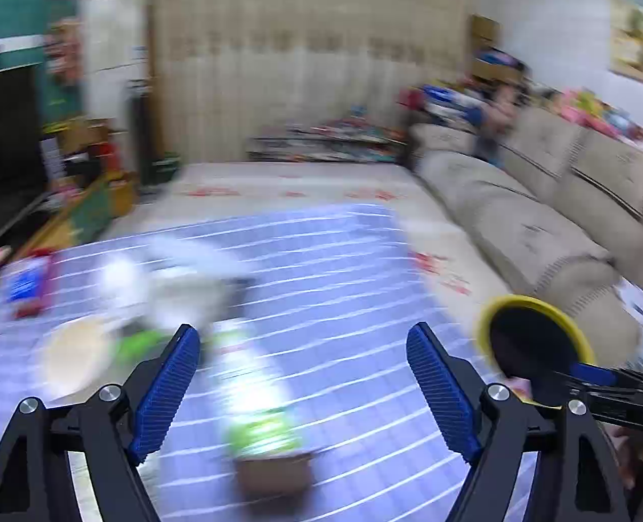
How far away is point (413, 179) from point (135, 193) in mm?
2140

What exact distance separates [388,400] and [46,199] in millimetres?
2030

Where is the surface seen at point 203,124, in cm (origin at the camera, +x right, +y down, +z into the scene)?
(-105.1, -122.7, 246.8)

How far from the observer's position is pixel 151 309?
0.840 ft

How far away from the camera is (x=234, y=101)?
2.42 m

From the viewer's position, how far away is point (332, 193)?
1.92 metres

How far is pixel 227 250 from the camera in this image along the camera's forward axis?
0.43m

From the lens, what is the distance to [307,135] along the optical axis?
8.228 feet

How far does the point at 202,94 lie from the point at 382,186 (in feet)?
5.75

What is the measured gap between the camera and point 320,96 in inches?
99.71

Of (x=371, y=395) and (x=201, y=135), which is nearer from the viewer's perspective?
(x=371, y=395)

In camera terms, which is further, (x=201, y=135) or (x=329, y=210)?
(x=201, y=135)

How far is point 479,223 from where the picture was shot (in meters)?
1.42

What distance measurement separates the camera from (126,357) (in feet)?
0.71

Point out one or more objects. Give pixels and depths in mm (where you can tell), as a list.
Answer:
- beige sofa (529, 230): 1121 mm
- pale plate (74, 356): 189 mm
- brown box (274, 470): 166 mm
- green-and-white bottle (259, 401): 207 mm
- counter (328, 270): 421 mm
- red-and-blue packet (29, 285)

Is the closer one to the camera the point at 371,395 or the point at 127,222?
the point at 371,395

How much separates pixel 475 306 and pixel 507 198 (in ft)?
2.07

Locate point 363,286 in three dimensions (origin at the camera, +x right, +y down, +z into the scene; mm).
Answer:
(55, 32, 400)
